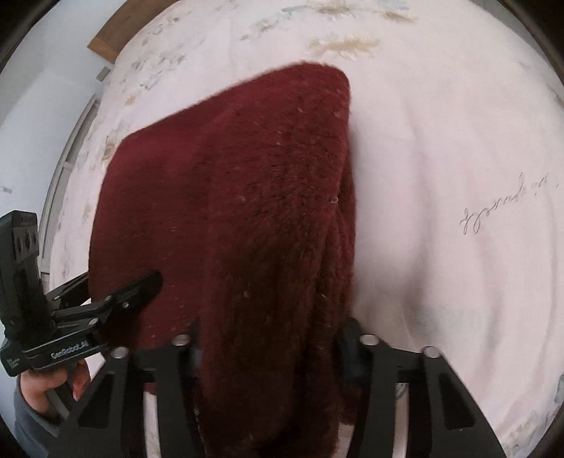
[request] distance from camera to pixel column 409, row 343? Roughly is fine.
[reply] 10 cm
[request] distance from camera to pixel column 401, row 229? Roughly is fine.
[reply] 12 cm
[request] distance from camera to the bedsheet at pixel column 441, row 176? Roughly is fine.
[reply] 11 cm
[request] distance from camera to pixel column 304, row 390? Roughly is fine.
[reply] 8 cm
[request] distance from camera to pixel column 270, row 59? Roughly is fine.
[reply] 20 cm
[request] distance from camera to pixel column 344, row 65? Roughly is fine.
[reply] 15 cm
